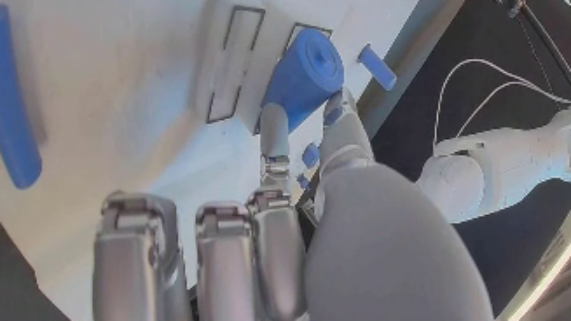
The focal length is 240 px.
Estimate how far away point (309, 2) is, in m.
0.135
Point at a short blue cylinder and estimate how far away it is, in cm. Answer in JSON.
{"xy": [311, 70], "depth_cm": 11.8}
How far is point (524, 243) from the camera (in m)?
0.815
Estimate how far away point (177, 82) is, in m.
0.100
